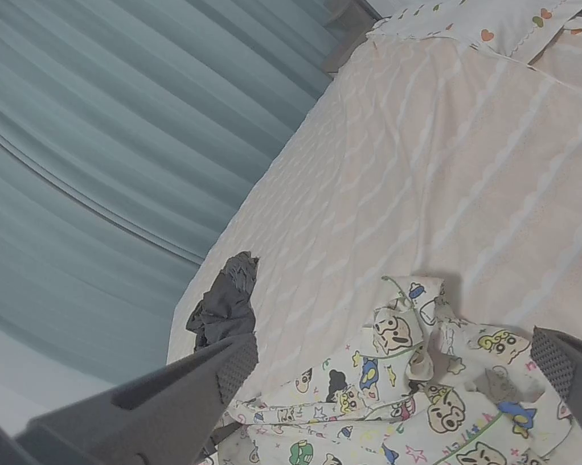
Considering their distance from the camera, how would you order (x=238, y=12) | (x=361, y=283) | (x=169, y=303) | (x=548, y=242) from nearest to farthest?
(x=548, y=242) < (x=361, y=283) < (x=238, y=12) < (x=169, y=303)

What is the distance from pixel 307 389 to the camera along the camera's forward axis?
414 millimetres

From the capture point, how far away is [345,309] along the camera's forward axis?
48.5 cm

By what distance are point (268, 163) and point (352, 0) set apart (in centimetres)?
98.8

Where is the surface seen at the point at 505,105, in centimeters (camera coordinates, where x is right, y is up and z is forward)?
(28.3, 17.2, 30.0)

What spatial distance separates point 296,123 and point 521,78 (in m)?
1.444

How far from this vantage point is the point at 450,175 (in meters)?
0.373

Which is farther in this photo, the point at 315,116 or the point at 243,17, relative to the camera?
the point at 243,17

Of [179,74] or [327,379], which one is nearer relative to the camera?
[327,379]

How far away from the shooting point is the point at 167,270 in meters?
1.976

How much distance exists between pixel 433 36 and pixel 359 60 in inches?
14.56

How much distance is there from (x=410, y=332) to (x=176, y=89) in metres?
1.615

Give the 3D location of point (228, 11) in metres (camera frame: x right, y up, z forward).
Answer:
(-0.393, 1.088, 1.289)

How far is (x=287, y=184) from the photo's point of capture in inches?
41.97

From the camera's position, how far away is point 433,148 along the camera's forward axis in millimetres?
393

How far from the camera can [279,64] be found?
4.793 feet

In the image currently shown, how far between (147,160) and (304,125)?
0.940m

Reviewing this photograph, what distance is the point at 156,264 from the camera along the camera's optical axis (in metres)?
1.942

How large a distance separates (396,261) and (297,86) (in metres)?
1.397

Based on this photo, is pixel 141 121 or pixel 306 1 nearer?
pixel 306 1

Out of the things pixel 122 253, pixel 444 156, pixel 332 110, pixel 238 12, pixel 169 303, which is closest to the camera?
pixel 444 156

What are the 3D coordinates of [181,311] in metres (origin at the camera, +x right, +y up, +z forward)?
(-0.618, -0.436, 1.677)

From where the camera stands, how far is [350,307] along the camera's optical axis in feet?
1.571
